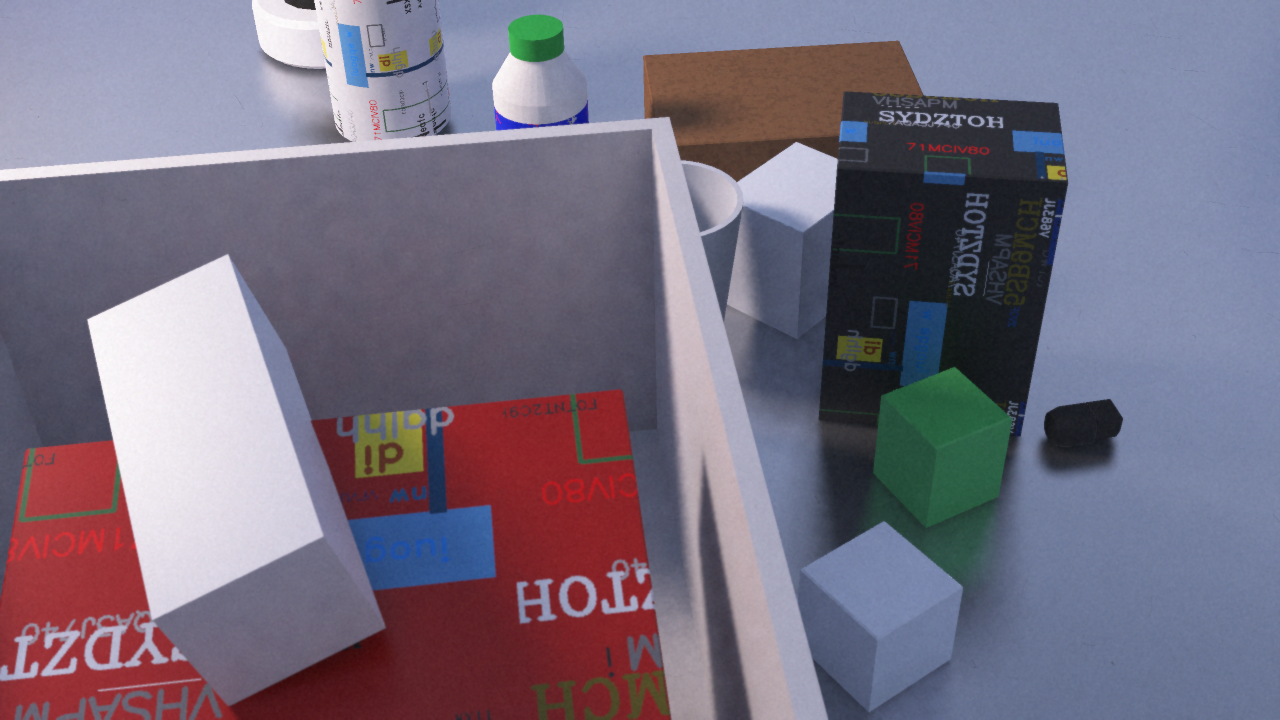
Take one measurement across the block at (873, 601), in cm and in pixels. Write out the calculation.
Physical size: about 6.2 cm
Opposite edges: (838, 547), (922, 676)
Size in pixels = sqrt((922 - 838)^2 + (676 - 547)^2) = 154 px
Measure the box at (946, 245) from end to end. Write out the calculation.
Physical size: about 12.6 cm
Opposite edges: (936, 373), (958, 98)
Size in pixels = sqrt((958 - 936)^2 + (373 - 98)^2) = 276 px
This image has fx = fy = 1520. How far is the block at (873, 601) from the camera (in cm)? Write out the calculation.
Distance = focal length * physical size / size in pixels = 1520 * 6.2 / 154 = 61.2 cm
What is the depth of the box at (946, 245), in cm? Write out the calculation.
Distance = focal length * physical size / size in pixels = 1520 * 12.6 / 276 = 69.4 cm
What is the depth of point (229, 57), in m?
1.039
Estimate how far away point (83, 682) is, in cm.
47.6
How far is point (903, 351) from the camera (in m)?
0.705
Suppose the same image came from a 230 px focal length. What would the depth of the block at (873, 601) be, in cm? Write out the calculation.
Distance = focal length * physical size / size in pixels = 230 * 6.2 / 154 = 9.3 cm
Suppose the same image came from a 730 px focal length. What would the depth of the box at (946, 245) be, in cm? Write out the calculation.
Distance = focal length * physical size / size in pixels = 730 * 12.6 / 276 = 33.3 cm
